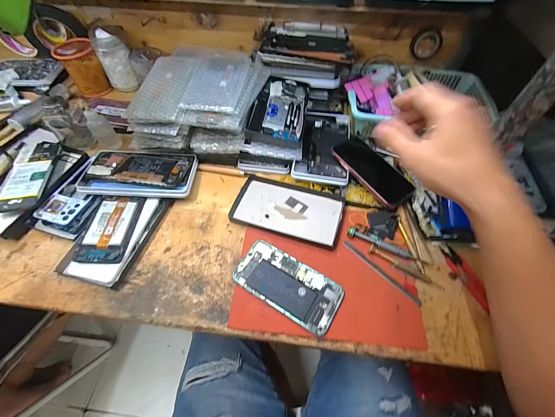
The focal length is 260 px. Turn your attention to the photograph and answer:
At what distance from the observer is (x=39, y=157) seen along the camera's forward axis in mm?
475

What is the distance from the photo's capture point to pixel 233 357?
1.688ft

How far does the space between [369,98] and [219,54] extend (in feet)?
1.116

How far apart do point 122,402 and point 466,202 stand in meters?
1.134

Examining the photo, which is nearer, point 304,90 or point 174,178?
point 174,178

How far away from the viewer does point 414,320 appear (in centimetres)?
35.3

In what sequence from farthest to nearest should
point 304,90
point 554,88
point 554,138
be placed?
point 554,138 → point 304,90 → point 554,88

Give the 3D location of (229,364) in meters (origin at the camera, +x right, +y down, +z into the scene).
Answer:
(-0.090, 0.294, 0.501)

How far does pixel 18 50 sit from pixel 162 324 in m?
0.756

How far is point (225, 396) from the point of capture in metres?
0.453

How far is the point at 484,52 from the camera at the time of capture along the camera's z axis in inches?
19.85

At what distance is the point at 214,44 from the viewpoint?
59.7 cm

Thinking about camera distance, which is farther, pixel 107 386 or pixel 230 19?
pixel 107 386

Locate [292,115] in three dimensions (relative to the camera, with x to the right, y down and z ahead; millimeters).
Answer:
(29, -172, 484)

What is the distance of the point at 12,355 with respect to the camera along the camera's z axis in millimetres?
537

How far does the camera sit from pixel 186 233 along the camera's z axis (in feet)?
1.415

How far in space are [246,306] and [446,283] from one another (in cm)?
28.8

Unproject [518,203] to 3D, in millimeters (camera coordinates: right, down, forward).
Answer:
(196, -4, 215)

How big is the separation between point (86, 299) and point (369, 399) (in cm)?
47.0

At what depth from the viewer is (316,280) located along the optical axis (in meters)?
0.377

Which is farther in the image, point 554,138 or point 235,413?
point 554,138

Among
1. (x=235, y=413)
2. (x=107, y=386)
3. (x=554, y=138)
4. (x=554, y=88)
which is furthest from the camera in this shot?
(x=107, y=386)

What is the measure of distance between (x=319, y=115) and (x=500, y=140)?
0.310m
